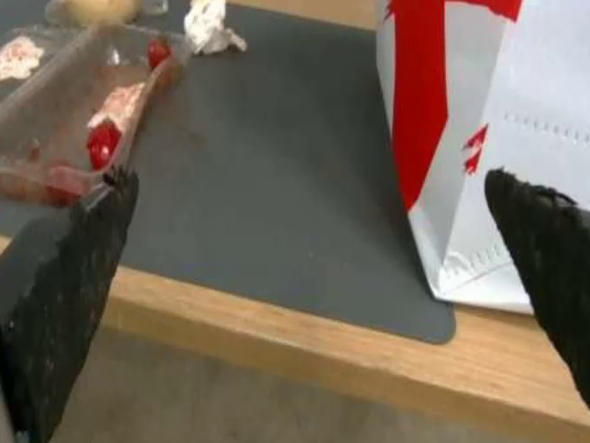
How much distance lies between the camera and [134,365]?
111.5cm

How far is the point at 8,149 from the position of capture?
28.7cm

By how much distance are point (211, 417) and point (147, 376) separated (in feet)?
0.621

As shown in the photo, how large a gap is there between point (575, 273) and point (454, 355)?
0.575 feet

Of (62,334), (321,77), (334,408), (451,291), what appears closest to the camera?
(62,334)

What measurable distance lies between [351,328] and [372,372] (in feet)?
0.073

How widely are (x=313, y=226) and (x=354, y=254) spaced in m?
0.034

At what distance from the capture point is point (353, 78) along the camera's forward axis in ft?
1.543

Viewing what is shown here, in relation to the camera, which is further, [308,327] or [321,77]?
[321,77]

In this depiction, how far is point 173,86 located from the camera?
1.329 feet

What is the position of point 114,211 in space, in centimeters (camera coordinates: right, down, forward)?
(-4.4, -0.2, 10.3)

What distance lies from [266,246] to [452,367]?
127 millimetres

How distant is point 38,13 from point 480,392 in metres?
0.518

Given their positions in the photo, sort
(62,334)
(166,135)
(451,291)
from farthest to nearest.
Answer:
(166,135) → (451,291) → (62,334)

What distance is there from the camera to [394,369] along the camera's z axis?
0.816 feet

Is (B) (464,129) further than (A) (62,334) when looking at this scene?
Yes

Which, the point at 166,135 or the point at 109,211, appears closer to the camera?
the point at 109,211

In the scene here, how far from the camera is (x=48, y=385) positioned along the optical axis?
0.258 ft

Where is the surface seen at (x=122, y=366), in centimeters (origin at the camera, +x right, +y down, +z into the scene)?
(-44.9, 28.1, 111.0)

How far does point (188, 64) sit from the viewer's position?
1.438 feet

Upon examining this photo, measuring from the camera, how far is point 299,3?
1.996ft

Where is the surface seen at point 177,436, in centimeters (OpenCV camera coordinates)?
(-28.2, 38.1, 102.8)

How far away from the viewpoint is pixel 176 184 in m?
0.319
